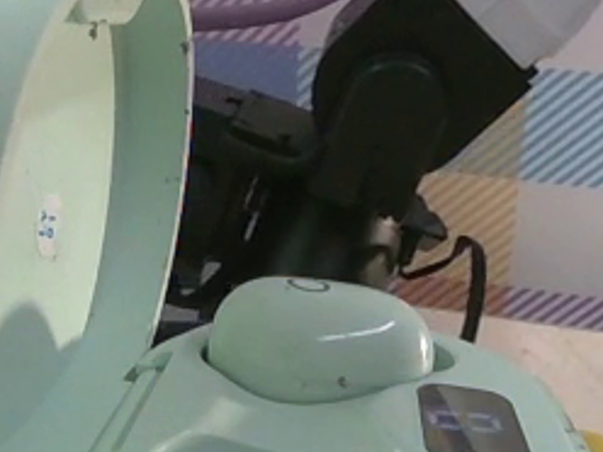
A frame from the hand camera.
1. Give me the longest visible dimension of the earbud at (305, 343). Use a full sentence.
End to end, the earbud at (305, 343) spans about 1.9 centimetres.
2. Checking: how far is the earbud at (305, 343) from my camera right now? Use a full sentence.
From the viewpoint of this photo, the earbud at (305, 343) is 8.0 centimetres away.
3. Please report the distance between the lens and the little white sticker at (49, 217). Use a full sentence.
In camera coordinates, the little white sticker at (49, 217) has a depth of 8.1 centimetres.
